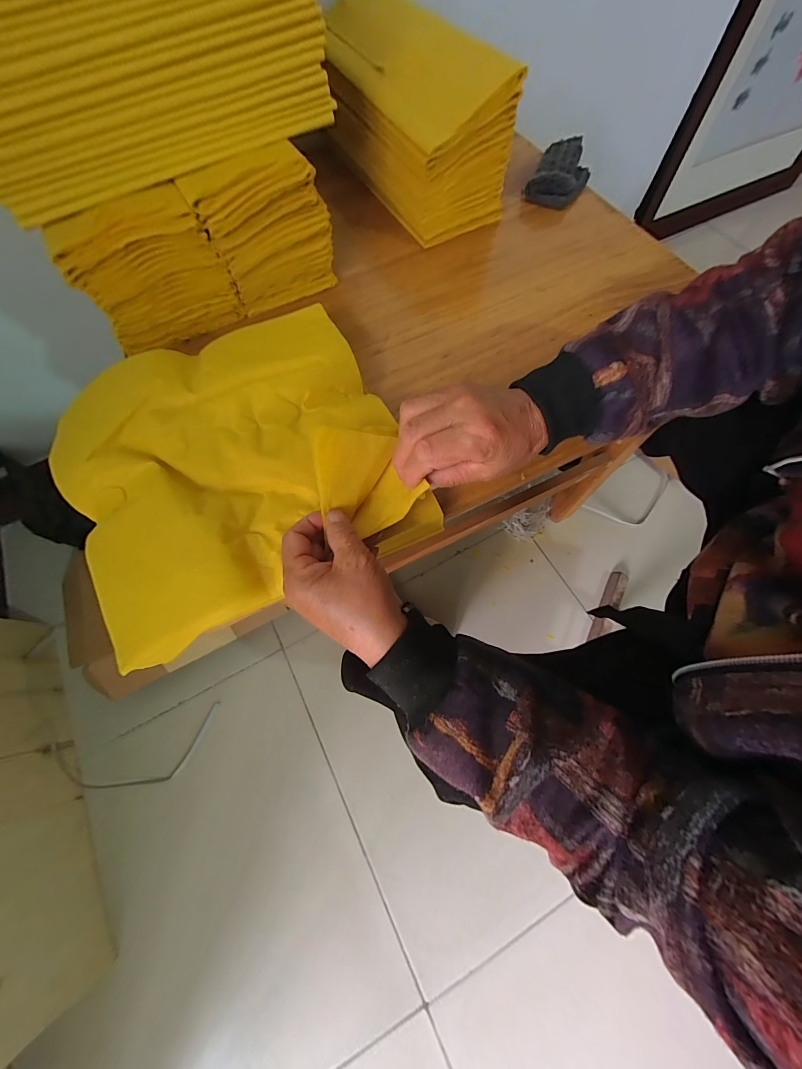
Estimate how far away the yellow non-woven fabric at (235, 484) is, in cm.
31.5
